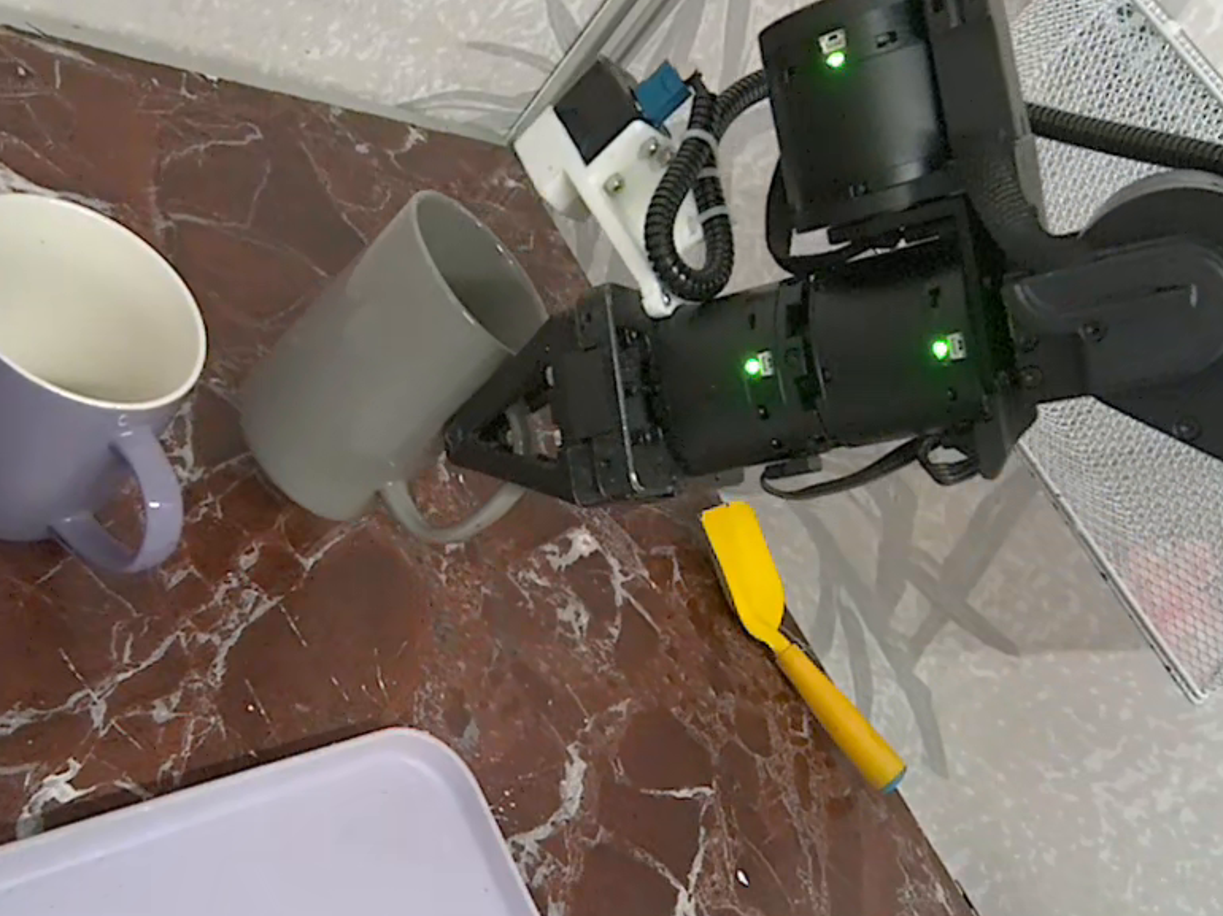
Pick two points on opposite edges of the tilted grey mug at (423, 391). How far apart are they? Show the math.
Real size ≈ 13.3 cm
Edges: (309, 510), (531, 281)
Size in the image = sqrt((531 - 309)^2 + (510 - 281)^2) = 319 px
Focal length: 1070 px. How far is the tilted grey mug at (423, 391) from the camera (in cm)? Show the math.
Depth = focal length * real size / size in the image = 1070 * 13.3 / 319 = 44.6 cm
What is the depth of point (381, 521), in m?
0.531
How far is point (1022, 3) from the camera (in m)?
0.684
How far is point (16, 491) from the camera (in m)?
0.370
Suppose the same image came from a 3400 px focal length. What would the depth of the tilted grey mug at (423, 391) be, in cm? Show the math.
Depth = focal length * real size / size in the image = 3400 * 13.3 / 319 = 141.8 cm
